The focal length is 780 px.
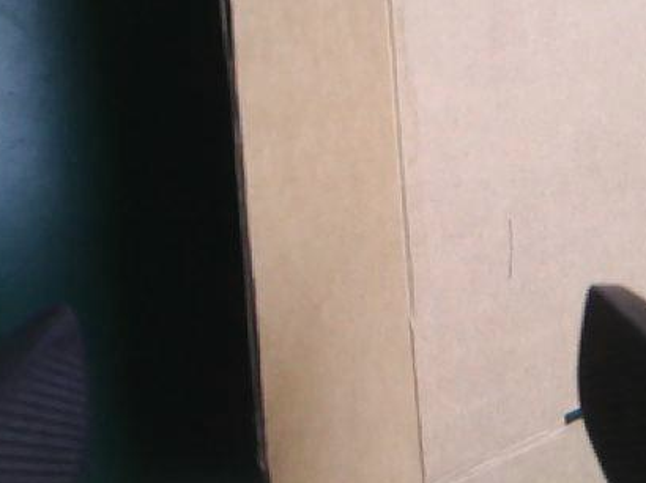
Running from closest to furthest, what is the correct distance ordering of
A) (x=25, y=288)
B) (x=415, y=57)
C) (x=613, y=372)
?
(x=613, y=372)
(x=25, y=288)
(x=415, y=57)

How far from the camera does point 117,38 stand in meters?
0.174

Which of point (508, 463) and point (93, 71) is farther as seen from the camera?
point (508, 463)

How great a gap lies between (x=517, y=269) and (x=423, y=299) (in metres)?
0.039

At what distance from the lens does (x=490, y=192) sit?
9.57 inches

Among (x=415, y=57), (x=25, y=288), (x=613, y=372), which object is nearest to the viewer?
(x=613, y=372)

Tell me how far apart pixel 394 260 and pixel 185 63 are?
79mm

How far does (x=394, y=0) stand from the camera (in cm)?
21.6

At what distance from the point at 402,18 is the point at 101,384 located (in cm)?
12.6

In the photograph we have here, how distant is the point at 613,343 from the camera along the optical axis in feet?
0.356

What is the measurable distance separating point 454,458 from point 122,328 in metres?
0.115

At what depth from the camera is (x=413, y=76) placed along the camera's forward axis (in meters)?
0.222

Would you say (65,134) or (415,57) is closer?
(65,134)

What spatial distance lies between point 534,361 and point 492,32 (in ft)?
0.352

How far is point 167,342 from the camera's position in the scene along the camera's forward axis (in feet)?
0.616

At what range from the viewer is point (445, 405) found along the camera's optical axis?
24.1cm

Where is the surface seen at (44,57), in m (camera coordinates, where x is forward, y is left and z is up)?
(0.167, 0.061, 0.040)

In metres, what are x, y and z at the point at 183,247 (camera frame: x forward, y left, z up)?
(0.187, 0.033, -0.001)

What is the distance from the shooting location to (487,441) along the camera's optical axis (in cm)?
25.2

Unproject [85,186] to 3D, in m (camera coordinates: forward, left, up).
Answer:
(0.175, 0.053, 0.012)

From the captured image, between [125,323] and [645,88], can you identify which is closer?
[125,323]

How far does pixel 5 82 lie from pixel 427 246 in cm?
12.4

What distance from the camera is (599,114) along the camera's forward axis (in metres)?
0.266
